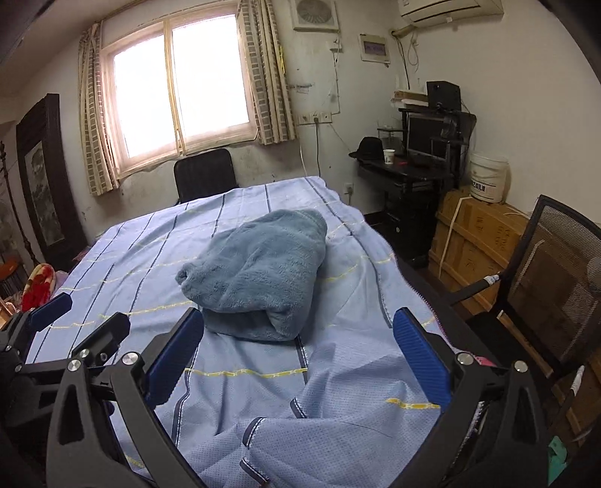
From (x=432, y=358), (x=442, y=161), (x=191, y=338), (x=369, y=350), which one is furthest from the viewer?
(x=442, y=161)

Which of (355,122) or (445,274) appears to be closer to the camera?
(445,274)

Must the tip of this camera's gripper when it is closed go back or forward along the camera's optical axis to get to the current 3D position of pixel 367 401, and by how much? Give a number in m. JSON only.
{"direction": "forward", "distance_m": 0.056}

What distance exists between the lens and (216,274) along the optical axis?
1.041ft

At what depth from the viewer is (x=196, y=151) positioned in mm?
1394

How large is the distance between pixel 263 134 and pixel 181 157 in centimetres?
60.9

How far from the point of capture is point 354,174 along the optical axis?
1703mm

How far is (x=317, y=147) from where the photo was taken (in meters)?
1.560

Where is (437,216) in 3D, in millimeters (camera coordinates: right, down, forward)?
(884, -188, 1272)

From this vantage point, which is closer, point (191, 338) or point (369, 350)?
point (191, 338)

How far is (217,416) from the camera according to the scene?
195 mm

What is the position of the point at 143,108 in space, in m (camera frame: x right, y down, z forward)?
(-1.123, -1.004, 1.180)

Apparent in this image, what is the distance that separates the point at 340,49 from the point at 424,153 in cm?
98.9

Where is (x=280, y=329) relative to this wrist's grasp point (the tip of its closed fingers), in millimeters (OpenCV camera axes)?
(-22, 68, 150)

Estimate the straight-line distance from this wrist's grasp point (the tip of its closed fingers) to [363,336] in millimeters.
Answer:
152

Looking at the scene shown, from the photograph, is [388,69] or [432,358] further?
[388,69]

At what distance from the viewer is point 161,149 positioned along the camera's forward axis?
1.355 metres

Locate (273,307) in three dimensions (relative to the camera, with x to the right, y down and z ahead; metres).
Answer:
(-0.030, 0.076, 0.280)

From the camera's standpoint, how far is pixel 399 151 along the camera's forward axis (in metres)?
1.555

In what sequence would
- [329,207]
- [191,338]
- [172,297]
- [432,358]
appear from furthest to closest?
[329,207]
[172,297]
[191,338]
[432,358]

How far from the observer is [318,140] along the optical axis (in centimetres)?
154.2

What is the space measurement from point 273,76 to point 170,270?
1317 mm

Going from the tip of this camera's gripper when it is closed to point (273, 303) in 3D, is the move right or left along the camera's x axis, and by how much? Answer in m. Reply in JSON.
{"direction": "left", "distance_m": 0.031}

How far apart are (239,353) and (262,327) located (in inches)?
1.88

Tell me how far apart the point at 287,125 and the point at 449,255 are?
1.314 meters

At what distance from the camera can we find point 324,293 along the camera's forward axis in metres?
0.361

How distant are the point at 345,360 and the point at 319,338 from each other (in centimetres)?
6.9
